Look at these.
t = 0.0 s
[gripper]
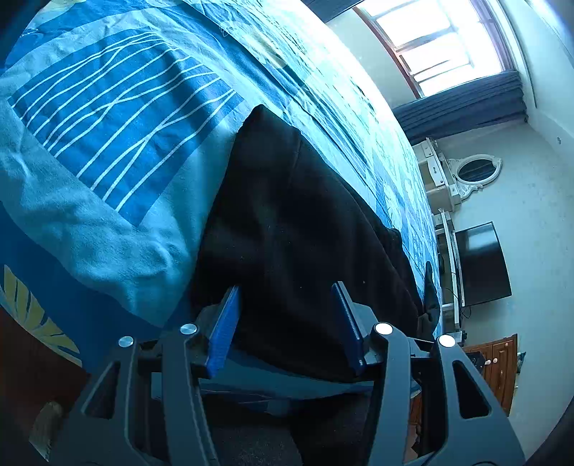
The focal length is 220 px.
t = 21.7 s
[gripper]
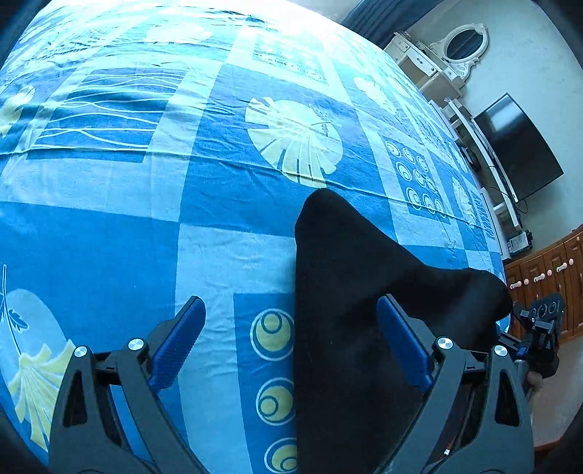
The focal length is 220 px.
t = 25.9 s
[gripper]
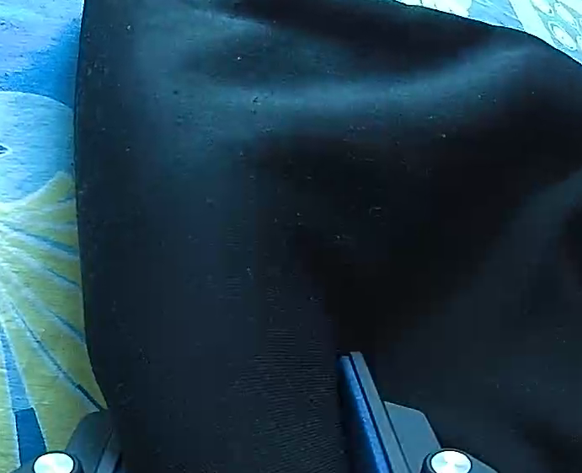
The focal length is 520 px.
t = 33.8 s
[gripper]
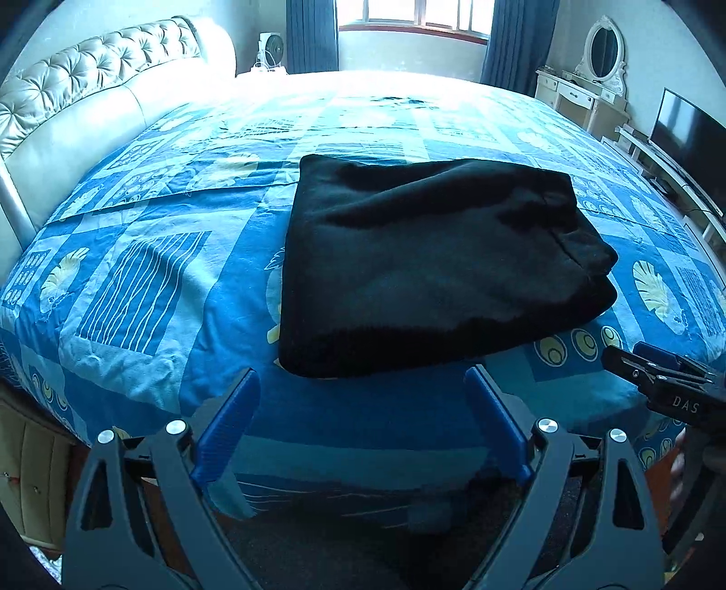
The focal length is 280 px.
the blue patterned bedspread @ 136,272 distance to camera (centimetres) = 24
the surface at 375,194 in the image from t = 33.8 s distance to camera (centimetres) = 25
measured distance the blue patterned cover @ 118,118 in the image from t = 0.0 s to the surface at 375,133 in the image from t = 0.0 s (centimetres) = 65
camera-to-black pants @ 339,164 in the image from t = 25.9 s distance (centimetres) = 13
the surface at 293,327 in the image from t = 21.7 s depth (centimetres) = 15
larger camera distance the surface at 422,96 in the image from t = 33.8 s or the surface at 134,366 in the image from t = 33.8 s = surface at 422,96 in the image from t = 33.8 s
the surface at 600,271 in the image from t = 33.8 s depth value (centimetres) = 18
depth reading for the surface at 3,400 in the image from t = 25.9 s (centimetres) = 12
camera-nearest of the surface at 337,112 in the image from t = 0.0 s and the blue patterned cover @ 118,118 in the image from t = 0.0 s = blue patterned cover @ 118,118 in the image from t = 0.0 s
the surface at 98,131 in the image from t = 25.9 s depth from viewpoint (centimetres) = 11
